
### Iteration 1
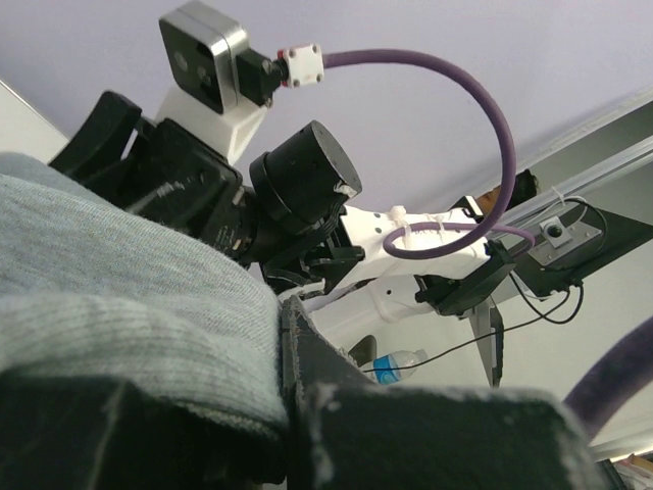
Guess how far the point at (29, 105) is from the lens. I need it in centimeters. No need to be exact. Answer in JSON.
{"value_cm": 60}
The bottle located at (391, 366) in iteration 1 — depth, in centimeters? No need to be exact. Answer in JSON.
{"value_cm": 101}

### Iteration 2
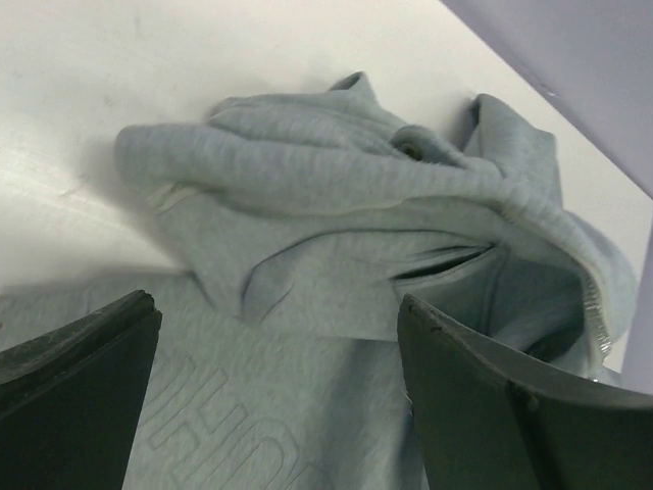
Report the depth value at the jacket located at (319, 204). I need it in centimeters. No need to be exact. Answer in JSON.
{"value_cm": 23}
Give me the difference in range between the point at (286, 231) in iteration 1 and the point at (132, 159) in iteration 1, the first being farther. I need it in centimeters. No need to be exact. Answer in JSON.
{"value_cm": 7}
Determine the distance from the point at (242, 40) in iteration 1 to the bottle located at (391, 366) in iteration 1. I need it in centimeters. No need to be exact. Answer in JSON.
{"value_cm": 90}
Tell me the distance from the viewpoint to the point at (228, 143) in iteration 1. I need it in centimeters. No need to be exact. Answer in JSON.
{"value_cm": 23}
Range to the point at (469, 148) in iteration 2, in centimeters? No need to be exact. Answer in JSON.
{"value_cm": 48}
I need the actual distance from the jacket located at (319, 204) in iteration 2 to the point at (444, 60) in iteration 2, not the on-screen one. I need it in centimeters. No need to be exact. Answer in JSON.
{"value_cm": 34}
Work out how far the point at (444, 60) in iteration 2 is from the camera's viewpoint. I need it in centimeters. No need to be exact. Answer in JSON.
{"value_cm": 49}
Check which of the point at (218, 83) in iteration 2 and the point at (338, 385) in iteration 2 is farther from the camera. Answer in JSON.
{"value": "point at (338, 385) in iteration 2"}
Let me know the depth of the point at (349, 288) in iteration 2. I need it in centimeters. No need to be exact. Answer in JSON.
{"value_cm": 33}
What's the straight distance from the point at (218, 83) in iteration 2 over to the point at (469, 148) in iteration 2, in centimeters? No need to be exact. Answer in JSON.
{"value_cm": 27}
